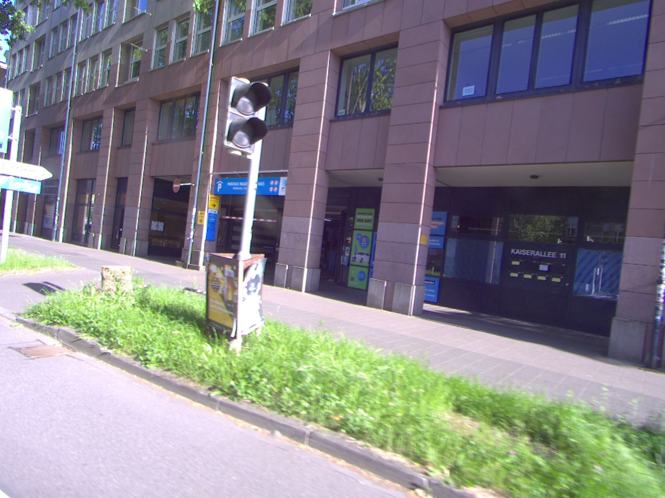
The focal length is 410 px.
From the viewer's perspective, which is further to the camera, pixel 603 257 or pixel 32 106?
pixel 32 106

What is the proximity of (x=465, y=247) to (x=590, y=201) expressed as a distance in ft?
11.7

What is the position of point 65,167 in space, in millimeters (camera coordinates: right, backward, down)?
(-16444, -26302, -4793)

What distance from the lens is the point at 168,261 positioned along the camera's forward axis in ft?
65.3

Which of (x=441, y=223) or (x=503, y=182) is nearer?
(x=503, y=182)

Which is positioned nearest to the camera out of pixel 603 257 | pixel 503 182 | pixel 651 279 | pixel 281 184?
pixel 651 279

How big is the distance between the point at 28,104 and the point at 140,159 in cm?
1917

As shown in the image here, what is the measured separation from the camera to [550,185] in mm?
10852

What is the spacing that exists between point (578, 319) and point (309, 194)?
8312 millimetres

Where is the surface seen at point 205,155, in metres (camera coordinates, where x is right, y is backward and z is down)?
(-5.01, -16.60, -3.57)

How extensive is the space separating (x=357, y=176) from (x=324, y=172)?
1.10 metres

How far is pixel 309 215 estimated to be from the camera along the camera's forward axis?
41.9ft

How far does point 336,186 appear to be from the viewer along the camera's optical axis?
15.8 m

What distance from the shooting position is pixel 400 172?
423 inches

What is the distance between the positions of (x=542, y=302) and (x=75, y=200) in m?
26.9

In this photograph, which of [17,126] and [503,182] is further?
[17,126]

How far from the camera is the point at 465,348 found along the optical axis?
7.14 metres

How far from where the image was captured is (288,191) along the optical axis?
13393 millimetres

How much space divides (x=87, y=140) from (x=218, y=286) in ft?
87.9

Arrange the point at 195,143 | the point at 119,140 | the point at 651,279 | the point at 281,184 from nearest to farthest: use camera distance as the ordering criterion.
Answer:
the point at 651,279 → the point at 281,184 → the point at 195,143 → the point at 119,140

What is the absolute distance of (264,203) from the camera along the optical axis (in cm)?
1881

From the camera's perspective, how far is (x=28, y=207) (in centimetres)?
3027

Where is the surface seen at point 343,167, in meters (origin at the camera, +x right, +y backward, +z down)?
(0.34, -12.55, -2.39)
